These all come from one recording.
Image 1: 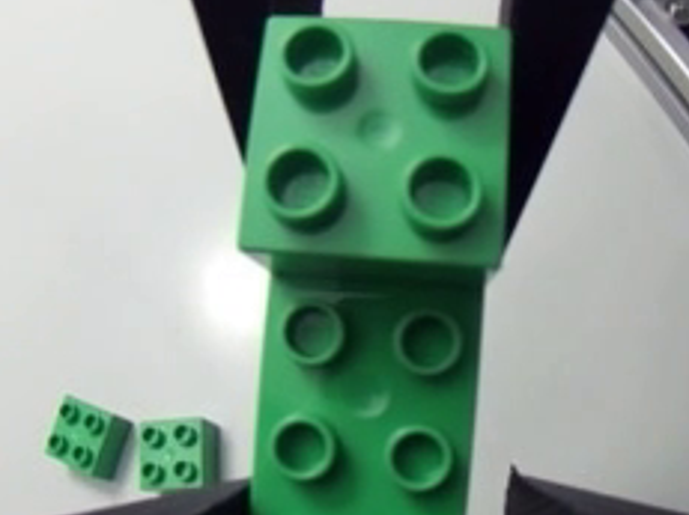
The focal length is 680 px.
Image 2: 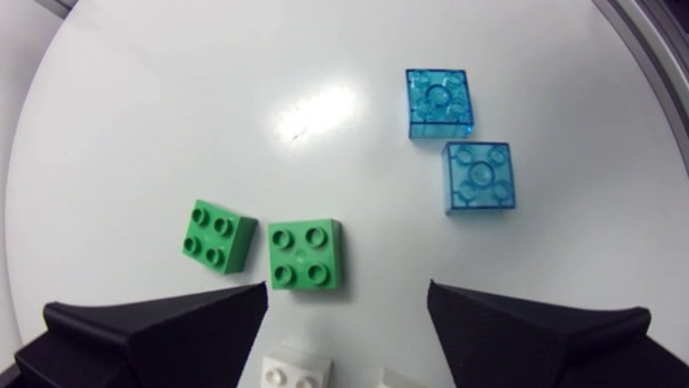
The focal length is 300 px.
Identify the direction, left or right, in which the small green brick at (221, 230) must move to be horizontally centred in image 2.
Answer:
Right.
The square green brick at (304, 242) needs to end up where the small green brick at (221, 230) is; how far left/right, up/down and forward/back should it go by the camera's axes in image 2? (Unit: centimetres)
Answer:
4.5 cm left; 0.4 cm up; 1.0 cm forward.
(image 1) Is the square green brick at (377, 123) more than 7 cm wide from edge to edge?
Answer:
No.
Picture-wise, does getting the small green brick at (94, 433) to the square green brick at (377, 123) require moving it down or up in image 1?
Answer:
Up.
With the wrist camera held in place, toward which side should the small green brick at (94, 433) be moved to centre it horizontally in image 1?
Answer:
Right.
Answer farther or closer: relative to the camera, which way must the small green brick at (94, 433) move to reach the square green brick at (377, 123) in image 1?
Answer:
Closer.
